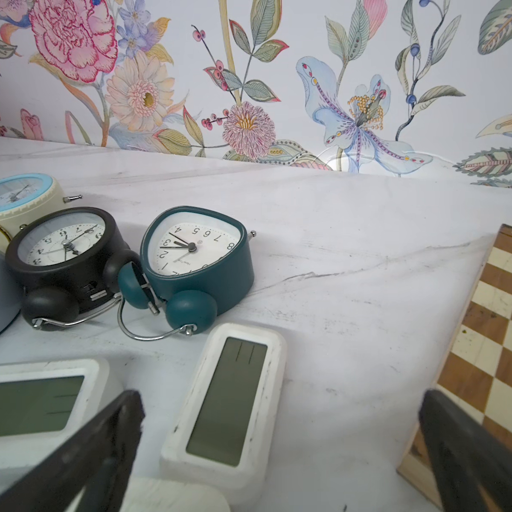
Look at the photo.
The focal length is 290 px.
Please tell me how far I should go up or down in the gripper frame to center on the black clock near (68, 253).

Down: 2.3 cm

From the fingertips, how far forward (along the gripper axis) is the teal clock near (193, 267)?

About 12.5 cm

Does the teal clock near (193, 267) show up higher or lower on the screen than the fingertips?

Higher

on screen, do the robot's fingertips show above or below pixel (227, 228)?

Below

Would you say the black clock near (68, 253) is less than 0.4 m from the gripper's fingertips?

Yes

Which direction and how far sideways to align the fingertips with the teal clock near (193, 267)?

Left: 6.7 cm

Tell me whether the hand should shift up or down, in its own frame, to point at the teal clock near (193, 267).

Down

